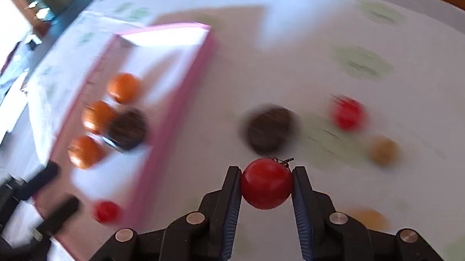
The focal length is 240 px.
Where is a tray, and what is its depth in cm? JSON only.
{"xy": [169, 56], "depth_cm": 28.5}
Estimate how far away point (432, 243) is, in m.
0.14
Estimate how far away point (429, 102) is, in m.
0.20
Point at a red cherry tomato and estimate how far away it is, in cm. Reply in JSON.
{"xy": [265, 179], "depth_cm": 10.9}
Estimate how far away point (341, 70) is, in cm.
23.3
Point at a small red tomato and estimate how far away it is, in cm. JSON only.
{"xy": [347, 111], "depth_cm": 19.0}
